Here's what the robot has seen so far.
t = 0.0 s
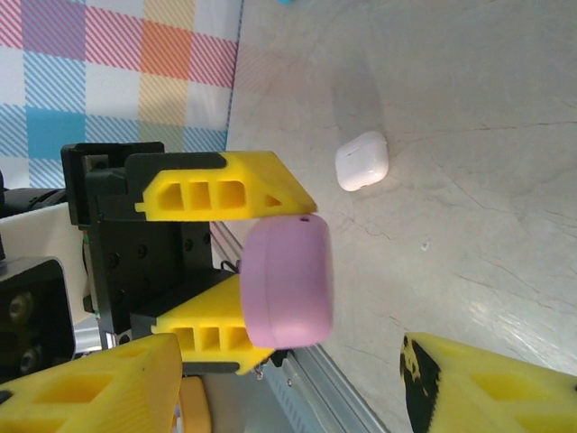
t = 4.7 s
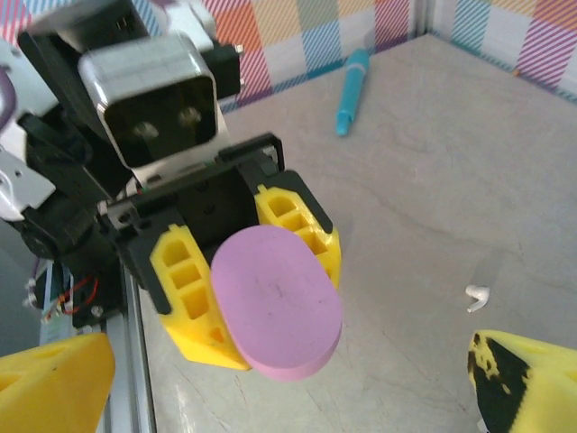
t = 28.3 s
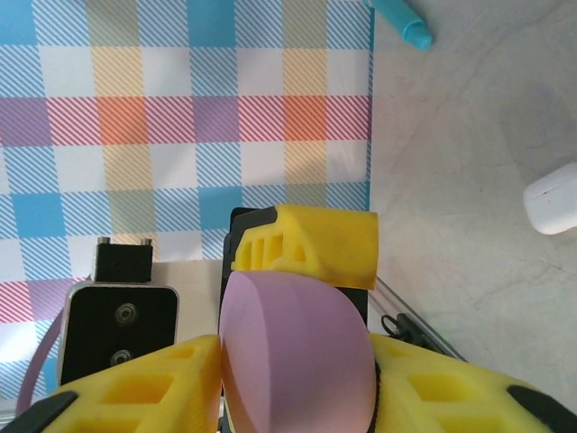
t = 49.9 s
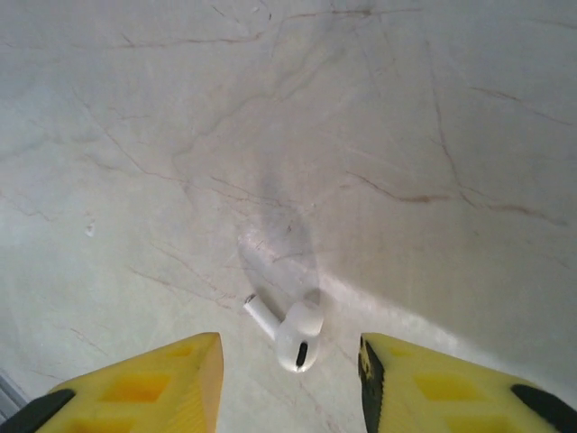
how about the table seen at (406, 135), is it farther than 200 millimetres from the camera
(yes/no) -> No.
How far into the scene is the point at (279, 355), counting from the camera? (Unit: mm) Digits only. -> 124
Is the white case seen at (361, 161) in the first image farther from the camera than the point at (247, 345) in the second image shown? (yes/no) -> Yes.
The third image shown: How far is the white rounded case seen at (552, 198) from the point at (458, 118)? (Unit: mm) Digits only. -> 174
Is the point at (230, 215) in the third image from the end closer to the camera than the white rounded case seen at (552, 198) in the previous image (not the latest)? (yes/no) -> Yes.
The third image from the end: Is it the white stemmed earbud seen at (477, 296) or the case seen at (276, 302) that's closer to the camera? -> case
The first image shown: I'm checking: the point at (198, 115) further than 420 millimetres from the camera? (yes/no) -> Yes.
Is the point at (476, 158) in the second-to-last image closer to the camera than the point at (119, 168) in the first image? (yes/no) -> No.
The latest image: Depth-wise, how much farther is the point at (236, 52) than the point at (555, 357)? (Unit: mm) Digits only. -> 27
